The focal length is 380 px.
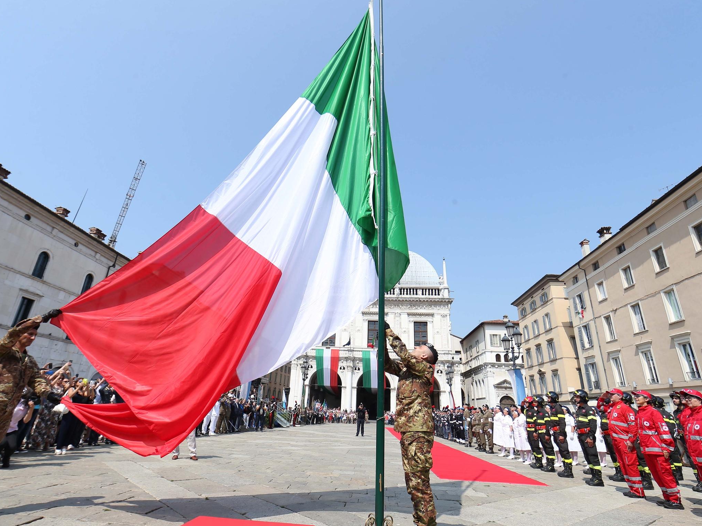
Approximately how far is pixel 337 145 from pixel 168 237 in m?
2.27

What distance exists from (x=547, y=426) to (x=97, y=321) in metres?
10.2

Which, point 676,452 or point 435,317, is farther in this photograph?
point 435,317

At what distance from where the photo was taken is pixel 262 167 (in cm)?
446

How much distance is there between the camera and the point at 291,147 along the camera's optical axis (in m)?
4.61

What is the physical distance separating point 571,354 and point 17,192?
119 ft

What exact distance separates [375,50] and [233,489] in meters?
6.21

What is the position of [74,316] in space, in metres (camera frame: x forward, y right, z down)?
(4.03, -2.99, 0.57)

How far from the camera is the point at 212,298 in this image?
13.1 feet

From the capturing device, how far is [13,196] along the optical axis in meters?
18.7

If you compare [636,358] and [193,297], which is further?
[636,358]

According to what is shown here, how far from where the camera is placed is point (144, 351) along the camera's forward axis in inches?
152

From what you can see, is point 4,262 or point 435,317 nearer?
point 4,262

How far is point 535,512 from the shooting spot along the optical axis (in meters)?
5.02

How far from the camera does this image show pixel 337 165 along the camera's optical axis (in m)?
4.71

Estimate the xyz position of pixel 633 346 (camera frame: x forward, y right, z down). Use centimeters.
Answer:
(2180, 1559, 466)

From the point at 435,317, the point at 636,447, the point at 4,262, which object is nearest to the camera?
the point at 636,447

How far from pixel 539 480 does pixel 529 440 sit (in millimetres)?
2628

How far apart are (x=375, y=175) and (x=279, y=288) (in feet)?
5.20

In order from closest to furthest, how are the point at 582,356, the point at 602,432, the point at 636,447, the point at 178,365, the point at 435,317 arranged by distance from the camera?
the point at 178,365 < the point at 636,447 < the point at 602,432 < the point at 582,356 < the point at 435,317

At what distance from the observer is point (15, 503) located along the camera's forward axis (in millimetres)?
4021

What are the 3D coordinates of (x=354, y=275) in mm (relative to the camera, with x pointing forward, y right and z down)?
(4139, 32, 138)

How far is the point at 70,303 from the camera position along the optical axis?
3.90 m
